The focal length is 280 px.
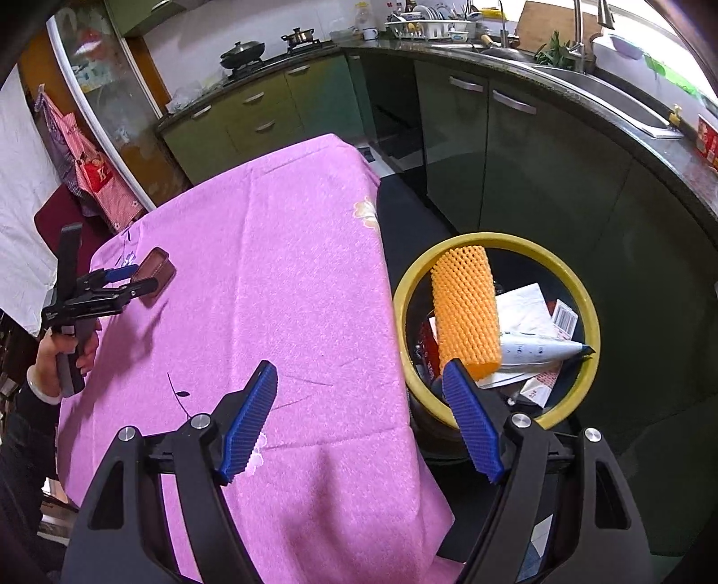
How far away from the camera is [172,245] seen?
36.2cm

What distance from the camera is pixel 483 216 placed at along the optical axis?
2.704 feet

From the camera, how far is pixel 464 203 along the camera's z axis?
3.002 feet

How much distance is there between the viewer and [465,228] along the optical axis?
1.00 metres

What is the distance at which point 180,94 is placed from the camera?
124.9cm

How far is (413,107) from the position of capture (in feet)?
2.96

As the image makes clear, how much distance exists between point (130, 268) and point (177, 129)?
62.64 inches

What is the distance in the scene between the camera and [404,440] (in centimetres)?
16.7

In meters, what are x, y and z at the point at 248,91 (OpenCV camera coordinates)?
(-0.654, -1.246, 1.241)

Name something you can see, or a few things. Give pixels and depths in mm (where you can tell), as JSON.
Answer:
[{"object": "orange foam net", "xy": [467, 315]}, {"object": "yellow-rimmed trash bin", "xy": [584, 306], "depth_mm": 228}, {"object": "white tube", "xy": [539, 351], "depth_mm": 208}]

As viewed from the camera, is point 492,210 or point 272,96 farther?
point 272,96

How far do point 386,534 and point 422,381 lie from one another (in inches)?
5.33

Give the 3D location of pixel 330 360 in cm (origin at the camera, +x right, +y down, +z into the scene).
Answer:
(-2.0, 4.9, 21.2)

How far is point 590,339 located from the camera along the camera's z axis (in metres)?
0.21

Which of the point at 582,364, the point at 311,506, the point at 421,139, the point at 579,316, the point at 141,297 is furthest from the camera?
the point at 421,139

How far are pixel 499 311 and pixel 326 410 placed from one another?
0.19 metres

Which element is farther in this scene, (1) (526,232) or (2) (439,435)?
(1) (526,232)

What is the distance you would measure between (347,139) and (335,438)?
1.97 metres
